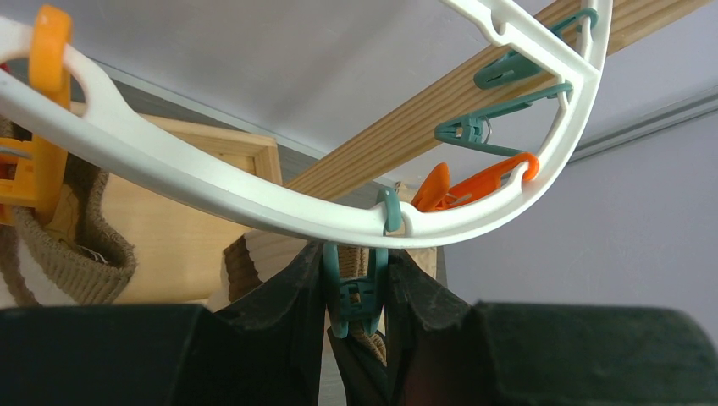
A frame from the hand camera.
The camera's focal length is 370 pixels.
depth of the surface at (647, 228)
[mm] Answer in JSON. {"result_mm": 595}
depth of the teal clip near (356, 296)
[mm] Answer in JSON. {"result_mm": 124}
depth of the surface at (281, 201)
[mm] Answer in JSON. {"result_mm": 91}
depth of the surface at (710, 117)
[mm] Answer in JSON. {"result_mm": 576}
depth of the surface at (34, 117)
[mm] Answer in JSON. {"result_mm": 69}
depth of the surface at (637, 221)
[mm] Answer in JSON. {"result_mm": 607}
